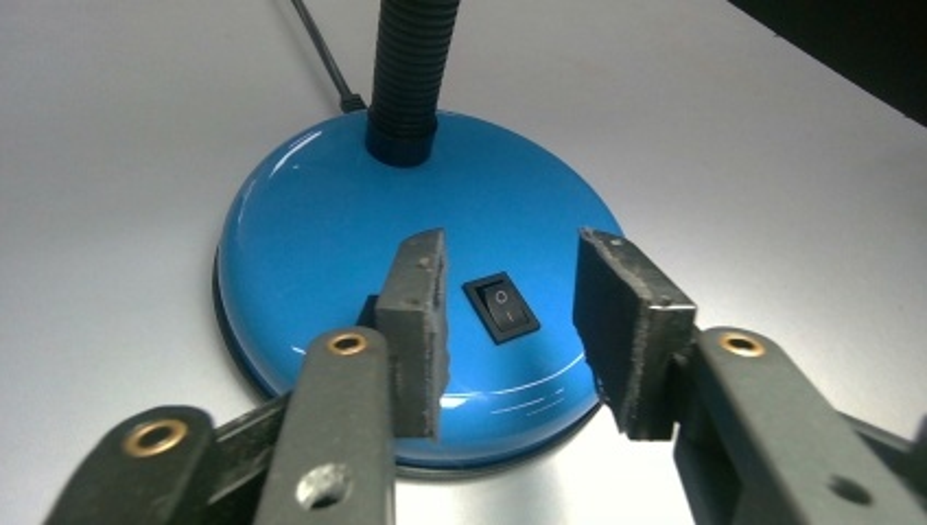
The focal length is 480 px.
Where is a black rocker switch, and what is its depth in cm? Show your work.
Pixel: (493, 296)
Edges: (483, 278), (518, 336)
Size in pixels = sqrt((518 - 483)^2 + (336 - 278)^2) = 68 px
Real size: about 2.0 cm
Depth = focal length * real size / size in pixels = 480 * 2.0 / 68 = 14.1 cm
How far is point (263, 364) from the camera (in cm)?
12.2
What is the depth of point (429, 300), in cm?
7.8
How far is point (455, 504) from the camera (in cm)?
12.6
